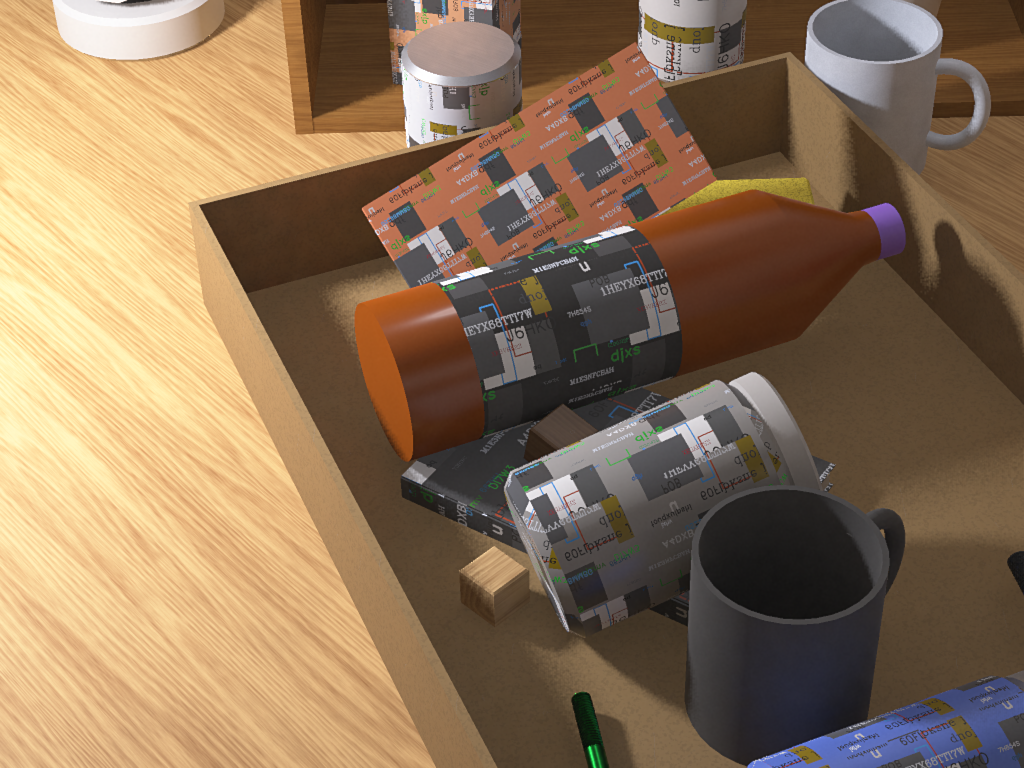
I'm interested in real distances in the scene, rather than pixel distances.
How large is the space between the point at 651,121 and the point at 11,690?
470mm

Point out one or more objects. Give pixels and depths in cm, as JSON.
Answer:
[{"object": "box", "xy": [546, 176], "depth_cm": 112.9}, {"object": "bottle", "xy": [607, 314], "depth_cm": 104.1}]

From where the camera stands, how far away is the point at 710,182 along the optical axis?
1134 mm

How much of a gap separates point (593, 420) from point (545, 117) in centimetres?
17.7

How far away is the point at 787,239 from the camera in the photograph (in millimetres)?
1073

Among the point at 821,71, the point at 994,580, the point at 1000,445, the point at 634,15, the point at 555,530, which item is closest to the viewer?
the point at 555,530

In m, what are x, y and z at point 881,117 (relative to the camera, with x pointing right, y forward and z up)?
(0.232, 1.246, 0.168)

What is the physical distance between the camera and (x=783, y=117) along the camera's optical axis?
1.297 meters

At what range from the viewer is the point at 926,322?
46.20 inches

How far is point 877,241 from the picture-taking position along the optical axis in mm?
1118

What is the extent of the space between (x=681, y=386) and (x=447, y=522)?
0.558ft

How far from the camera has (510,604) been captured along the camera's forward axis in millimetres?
994

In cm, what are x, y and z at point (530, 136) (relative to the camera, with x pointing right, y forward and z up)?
(1.1, 112.8, 14.1)

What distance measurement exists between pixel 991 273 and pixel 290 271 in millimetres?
417

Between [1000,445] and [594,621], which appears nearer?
[594,621]

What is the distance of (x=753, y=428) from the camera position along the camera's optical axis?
943 mm

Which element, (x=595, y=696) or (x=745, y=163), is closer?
(x=595, y=696)

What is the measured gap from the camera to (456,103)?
1.201 m
